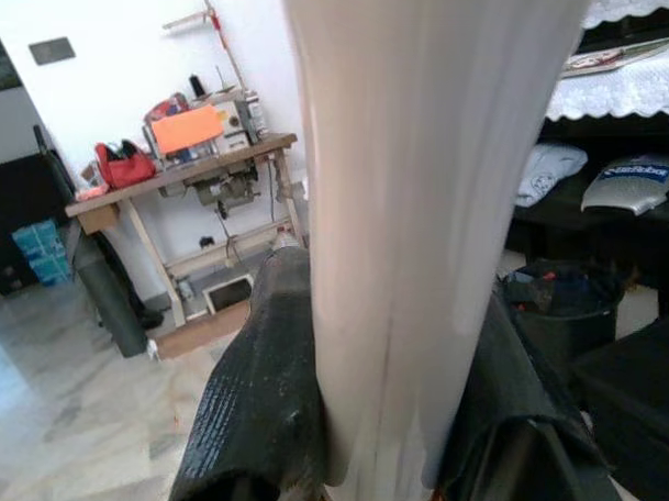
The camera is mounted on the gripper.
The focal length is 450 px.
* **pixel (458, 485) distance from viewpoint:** 6.2 centimetres.
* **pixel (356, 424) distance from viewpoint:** 6.1 centimetres.
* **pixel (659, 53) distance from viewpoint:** 90.8 centimetres.
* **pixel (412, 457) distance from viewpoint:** 6.3 centimetres.
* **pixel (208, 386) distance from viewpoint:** 6.1 centimetres.
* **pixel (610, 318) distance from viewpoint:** 101.3 centimetres.
